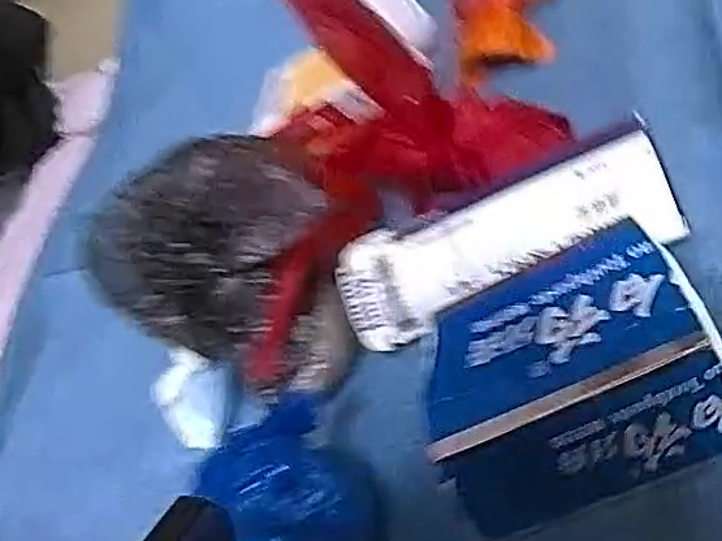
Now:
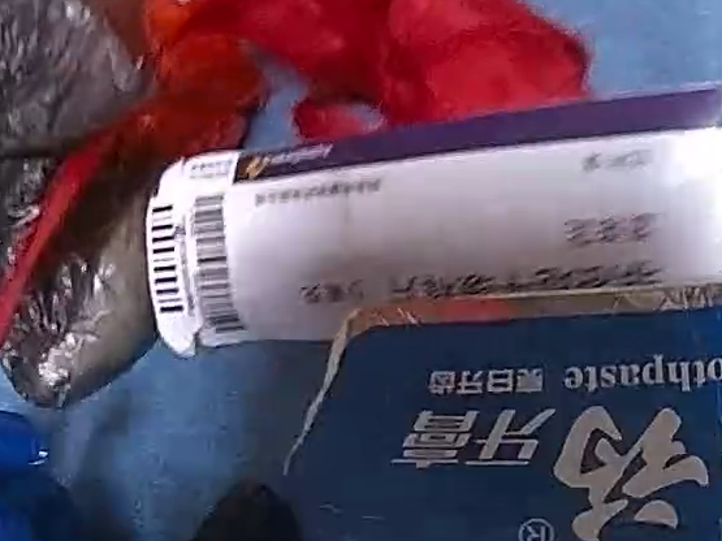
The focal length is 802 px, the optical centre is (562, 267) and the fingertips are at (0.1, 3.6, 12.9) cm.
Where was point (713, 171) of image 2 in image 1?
[642, 159]
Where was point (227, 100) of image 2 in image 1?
[365, 207]
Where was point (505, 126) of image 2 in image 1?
[530, 174]
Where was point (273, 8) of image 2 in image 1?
[379, 146]
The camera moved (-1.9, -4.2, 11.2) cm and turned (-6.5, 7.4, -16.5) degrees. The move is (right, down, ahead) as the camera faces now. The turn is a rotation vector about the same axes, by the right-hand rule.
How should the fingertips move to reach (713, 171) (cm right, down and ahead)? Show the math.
In image 1: (642, 159)
Lens distortion: small
Without the rotation = (642, 159) rotated by (6.5, -7.4, 16.5) degrees = (581, 80)
Parallax in x = 581 - 713 = -132 px
Pixels from centre = 581 - 562 = 19 px
Depth = (focal length * move right - pixels from centre * move ahead) / parallax = (802 * (-1.9) - 19 * 11.2) / (-132) = (-1523.8 - 212.8) / (-132) = -1736.6 / (-132) = 13.2 cm
Right of the camera = (x - centre x) * depth / focal length = (713 - 562) * 13.2 / 802 = 2.5 cm
Down from the camera = (y - centre y) * depth / focal length = (171 - 267) * 13.2 / 802 = -1.6 cm
From the fingertips = (right, down, depth) - fingertips = (2.5, -1.6, 13.2) - (0.1, 3.6, 12.9) = (2.4, -5.2, 0.3) cm
Between the fingers? no
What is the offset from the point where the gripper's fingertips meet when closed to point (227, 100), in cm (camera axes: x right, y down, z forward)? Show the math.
In image 1: (365, 207)
Lens distortion: too large to triangulate
Estimated depth: about 20.0 cm
Right of the camera: about -9.1 cm
Down from the camera: about -4.5 cm
From the fingertips = (right, down, depth) - fingertips = (-9.1, -4.5, 20.0) - (0.1, 3.6, 12.9) = (-9.2, -8.1, 7.1) cm
Between the fingers? no
